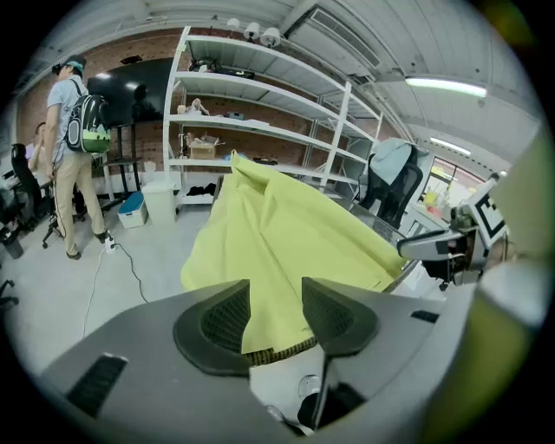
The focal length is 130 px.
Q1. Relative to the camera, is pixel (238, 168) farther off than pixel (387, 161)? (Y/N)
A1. N

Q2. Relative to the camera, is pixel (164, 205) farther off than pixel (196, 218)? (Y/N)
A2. N

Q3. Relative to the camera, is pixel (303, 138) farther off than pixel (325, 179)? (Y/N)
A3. N

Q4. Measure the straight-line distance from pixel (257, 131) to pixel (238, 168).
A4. 5.4ft

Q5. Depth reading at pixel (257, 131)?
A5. 5.5ft

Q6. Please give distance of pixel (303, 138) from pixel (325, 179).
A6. 2.4ft

